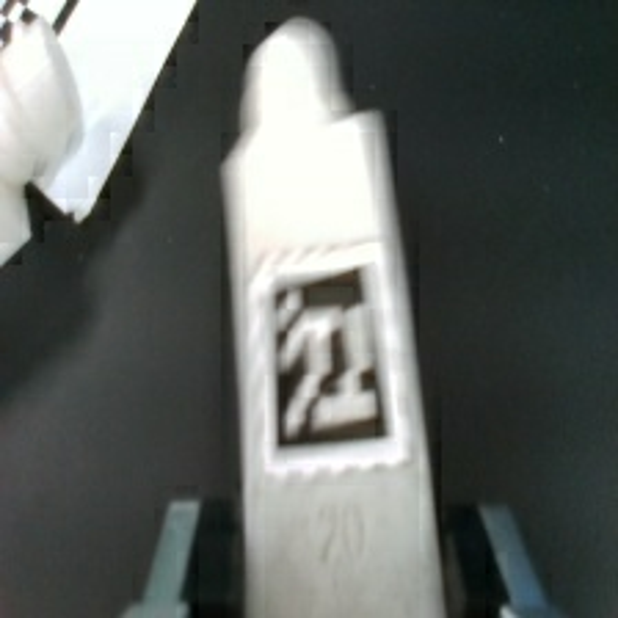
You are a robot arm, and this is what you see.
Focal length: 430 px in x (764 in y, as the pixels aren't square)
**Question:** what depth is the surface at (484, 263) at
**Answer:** 114 millimetres

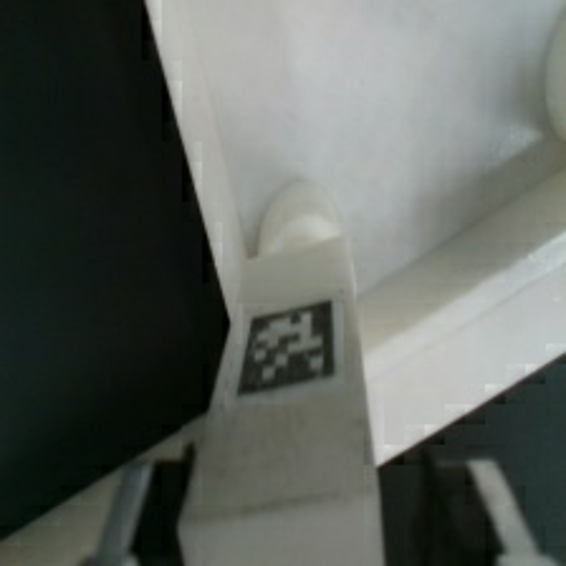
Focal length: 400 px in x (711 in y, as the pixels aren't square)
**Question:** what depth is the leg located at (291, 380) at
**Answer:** 83 millimetres

